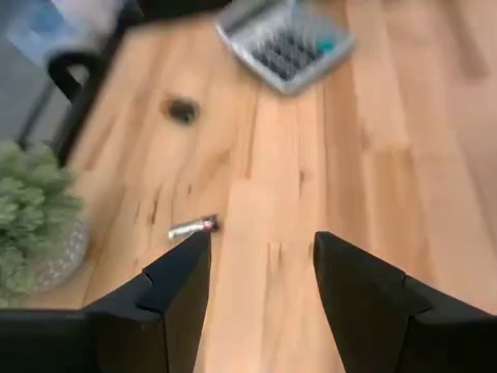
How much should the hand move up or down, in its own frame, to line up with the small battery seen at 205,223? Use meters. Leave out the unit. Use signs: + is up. -0.085
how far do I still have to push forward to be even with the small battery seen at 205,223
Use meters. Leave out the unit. 0.195
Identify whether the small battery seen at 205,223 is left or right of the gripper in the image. left
